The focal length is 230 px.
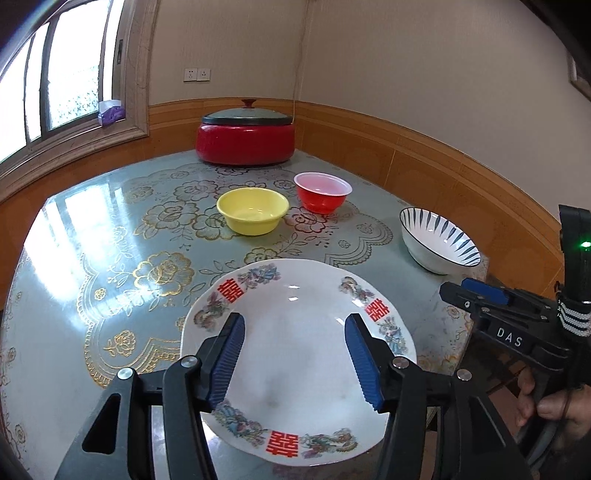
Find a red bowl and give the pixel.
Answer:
(322, 192)

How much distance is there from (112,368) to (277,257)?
0.269 meters

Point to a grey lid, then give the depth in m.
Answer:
(247, 115), 0.540 m

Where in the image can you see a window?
(55, 74)

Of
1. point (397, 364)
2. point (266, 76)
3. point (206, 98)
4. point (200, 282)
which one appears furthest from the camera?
point (266, 76)

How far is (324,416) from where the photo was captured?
5.86 inches

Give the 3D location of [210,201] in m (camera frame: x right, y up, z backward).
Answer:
(-0.172, 0.118, -0.437)

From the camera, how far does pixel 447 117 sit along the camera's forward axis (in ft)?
2.602

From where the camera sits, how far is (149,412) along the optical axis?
5.5cm

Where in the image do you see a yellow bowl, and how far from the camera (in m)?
(253, 210), 0.408 m

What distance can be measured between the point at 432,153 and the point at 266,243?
113.4 centimetres

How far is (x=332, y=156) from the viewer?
1.485 metres

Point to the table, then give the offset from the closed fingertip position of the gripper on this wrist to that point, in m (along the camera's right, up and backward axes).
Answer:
[110, 259], offset (-0.291, 0.034, -0.145)

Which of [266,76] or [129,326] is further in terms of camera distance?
[266,76]

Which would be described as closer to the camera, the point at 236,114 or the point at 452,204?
the point at 236,114

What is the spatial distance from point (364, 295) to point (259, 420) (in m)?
0.161

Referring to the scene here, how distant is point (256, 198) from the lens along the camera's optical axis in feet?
1.322

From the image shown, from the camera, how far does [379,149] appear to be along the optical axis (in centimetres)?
120.0

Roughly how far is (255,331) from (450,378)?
0.580 feet

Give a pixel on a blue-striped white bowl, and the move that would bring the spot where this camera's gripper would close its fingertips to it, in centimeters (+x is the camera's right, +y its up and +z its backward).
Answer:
(440, 240), offset (30.9, 7.4, -27.8)

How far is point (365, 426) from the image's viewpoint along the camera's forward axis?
0.128m

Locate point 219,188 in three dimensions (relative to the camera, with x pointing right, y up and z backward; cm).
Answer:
(-17.1, 16.3, -48.9)

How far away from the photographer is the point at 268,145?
58.3 cm
